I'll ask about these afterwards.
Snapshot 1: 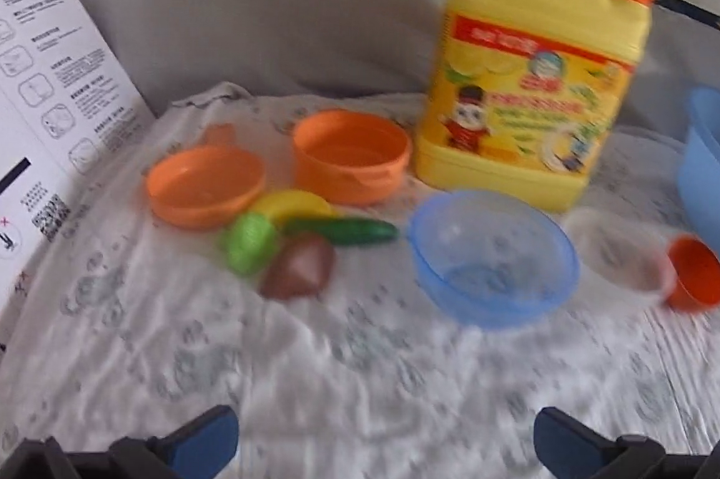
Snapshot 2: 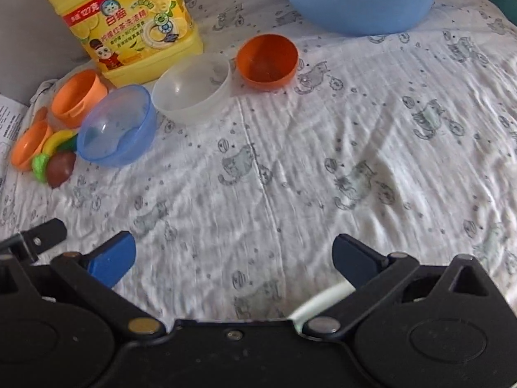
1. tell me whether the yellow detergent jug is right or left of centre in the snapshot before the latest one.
right
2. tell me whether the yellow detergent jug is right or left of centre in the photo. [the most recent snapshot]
left
